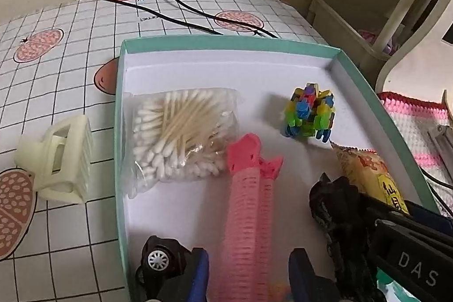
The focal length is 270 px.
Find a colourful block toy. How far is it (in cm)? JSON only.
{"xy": [310, 111], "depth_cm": 19.3}
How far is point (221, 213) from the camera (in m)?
0.170
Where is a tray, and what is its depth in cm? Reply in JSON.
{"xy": [187, 217], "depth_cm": 16.3}
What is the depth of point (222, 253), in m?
0.134
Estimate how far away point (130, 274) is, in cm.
12.2
